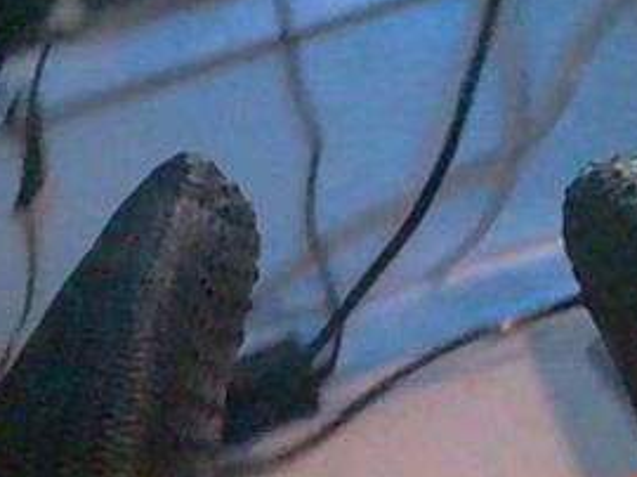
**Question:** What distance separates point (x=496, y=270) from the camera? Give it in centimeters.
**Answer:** Around 56.5cm

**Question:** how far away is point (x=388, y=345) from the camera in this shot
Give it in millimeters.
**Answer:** Around 566mm

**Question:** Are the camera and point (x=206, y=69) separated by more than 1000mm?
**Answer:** Nope

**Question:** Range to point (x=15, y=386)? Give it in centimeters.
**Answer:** Around 7.4cm

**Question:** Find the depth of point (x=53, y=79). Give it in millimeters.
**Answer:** Around 533mm

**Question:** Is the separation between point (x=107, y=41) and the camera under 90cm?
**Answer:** Yep

